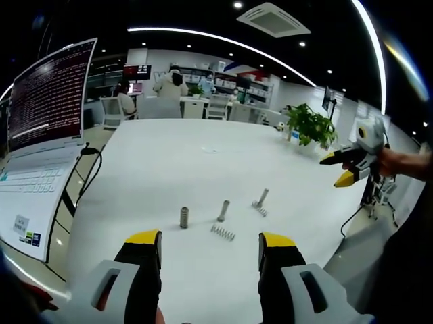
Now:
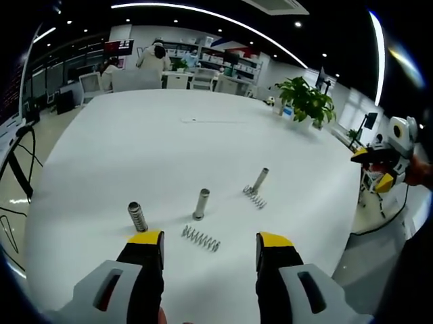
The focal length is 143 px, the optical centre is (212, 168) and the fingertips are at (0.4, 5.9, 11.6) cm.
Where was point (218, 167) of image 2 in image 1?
[234, 187]
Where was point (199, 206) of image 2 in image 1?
[222, 212]
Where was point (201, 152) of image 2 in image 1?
[222, 176]
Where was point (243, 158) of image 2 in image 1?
[253, 181]
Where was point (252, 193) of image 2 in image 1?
[258, 206]
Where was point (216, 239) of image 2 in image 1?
[233, 233]
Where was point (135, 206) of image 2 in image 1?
[185, 209]
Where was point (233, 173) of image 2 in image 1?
[245, 191]
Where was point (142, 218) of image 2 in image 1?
[187, 218]
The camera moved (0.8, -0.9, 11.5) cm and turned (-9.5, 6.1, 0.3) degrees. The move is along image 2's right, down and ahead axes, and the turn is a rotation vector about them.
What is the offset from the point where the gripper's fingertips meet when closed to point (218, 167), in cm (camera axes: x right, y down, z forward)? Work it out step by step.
In image 1: (234, 187)
Lens distortion: small
Corrected for the turn = (234, 187) rotated by (9.5, -6.1, -0.3) degrees = (218, 163)
Parallax in y = 163 - 167 = -4 px, too small to triangulate
Estimated depth: about 30.8 cm
Right of the camera = (x - centre x) * depth / focal length = (218 - 212) * 30.8 / 143 = 1.3 cm
Down from the camera = (y - centre y) * depth / focal length = (167 - 168) * 30.8 / 143 = -0.2 cm
From the fingertips = (right, down, depth) - fingertips = (1.3, -0.2, 30.8) - (0.4, 5.9, 11.6) = (0.9, -6.1, 19.2) cm
Between the fingers? no
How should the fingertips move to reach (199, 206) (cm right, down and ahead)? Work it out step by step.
In image 1: (222, 212)
Lens distortion: too large to triangulate
Estimated depth: about 18.3 cm
Right of the camera: about -1.8 cm
Down from the camera: about 5.0 cm
From the fingertips = (right, down, depth) - fingertips = (-1.8, 5.0, 18.3) - (0.4, 5.9, 11.6) = (-2.2, -0.9, 6.7) cm
Between the fingers? no
